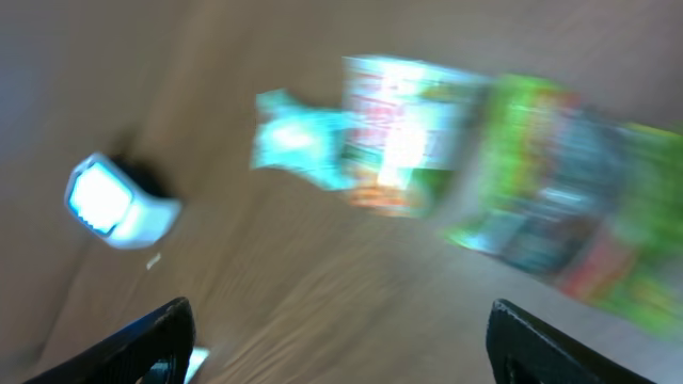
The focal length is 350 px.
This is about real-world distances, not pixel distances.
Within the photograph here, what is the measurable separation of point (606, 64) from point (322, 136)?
21.7cm

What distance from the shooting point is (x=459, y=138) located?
244 mm

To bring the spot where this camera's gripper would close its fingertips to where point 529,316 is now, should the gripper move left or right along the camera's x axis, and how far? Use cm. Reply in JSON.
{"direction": "right", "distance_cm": 4.5}

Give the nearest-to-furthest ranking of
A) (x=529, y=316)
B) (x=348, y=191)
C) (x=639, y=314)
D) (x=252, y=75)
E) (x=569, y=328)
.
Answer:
(x=529, y=316), (x=639, y=314), (x=569, y=328), (x=348, y=191), (x=252, y=75)

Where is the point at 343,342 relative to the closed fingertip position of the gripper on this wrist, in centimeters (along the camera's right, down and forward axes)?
(0.5, 12.7, 27.2)

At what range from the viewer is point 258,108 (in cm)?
40.9

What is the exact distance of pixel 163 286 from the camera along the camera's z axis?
548 mm

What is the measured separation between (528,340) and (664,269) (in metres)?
0.225

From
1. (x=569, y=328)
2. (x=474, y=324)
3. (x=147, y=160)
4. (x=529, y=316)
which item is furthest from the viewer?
(x=147, y=160)

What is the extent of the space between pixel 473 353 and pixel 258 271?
0.839 ft

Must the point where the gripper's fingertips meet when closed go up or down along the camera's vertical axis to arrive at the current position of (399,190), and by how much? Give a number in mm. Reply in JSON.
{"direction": "up", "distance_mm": 35}

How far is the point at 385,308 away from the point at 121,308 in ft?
1.803

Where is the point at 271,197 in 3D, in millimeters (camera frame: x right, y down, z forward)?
(-78, 9, 407)

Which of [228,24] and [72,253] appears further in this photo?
[72,253]

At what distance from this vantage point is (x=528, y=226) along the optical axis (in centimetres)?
26.1

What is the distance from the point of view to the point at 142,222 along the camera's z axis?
1.585ft

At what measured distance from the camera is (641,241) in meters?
0.226

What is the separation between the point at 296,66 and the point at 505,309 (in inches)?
13.54

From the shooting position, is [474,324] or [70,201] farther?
[70,201]

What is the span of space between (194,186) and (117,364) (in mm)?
453

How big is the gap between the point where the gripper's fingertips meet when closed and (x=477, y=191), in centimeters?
22.1

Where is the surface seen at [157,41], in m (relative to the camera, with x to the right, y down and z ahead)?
(-0.247, -0.204, 0.468)

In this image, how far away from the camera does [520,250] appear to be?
266 millimetres

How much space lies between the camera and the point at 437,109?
0.225 meters

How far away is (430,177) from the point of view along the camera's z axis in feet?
0.803

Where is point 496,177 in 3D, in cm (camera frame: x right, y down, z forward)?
(12.5, -1.0, 27.2)

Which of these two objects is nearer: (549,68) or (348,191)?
(549,68)
